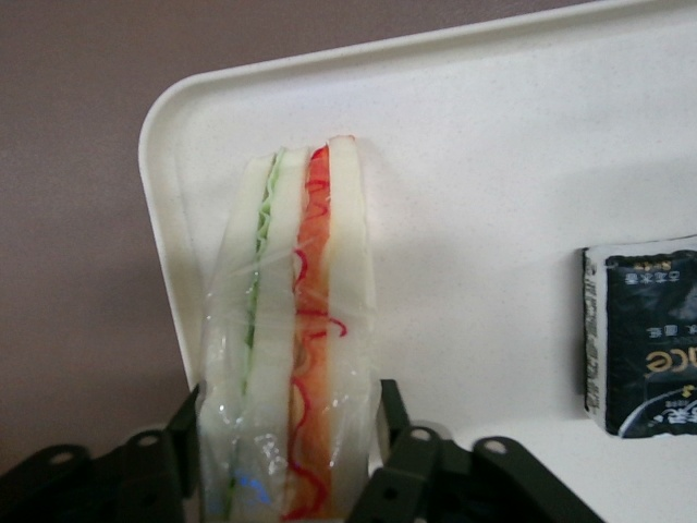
How far is it from the wrapped sandwich near (292, 349) over to the spot at pixel (10, 201)? No need to be exact. About 173mm.
How far is it from the spot at pixel (600, 264) over to the spot at pixel (595, 266)? No need to be exact. About 3mm.
How far is it from the spot at pixel (139, 280) over to the spot at pixel (665, 68)? No need to be exact. About 241mm.
How far is it from the spot at pixel (581, 275) over to the spot at pixel (170, 177)? No need to be exact. About 184mm.
200mm: is the wrapped sandwich near (292, 349) farther than that from the camera? (yes/no) No.
I'm trying to figure out if the spot at pixel (595, 266) or the spot at pixel (10, 201) is closer to the camera. Which? The spot at pixel (595, 266).
Does the spot at pixel (665, 68) lie farther from the camera than the spot at pixel (139, 280)? (yes/no) No.
